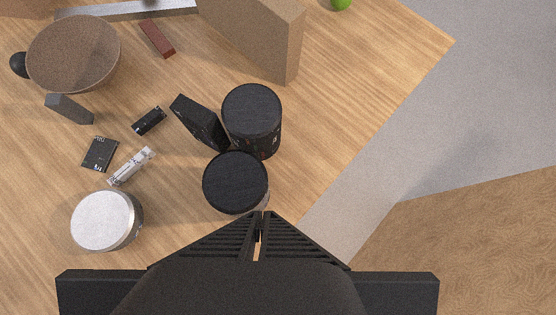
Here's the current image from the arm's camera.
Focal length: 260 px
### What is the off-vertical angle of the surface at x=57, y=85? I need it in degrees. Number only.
36

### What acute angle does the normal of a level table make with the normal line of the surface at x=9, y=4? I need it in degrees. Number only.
90

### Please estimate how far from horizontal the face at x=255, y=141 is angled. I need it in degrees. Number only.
89

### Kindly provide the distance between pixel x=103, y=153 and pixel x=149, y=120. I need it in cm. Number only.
8.6

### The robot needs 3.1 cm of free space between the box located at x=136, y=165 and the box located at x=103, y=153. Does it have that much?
No

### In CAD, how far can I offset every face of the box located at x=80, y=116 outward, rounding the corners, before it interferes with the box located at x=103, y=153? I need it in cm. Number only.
2.3

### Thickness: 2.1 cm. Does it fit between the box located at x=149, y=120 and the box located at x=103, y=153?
Yes

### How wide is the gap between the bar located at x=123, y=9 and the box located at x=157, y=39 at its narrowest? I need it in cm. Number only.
1.0

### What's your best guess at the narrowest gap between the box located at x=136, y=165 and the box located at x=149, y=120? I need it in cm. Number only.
2.8

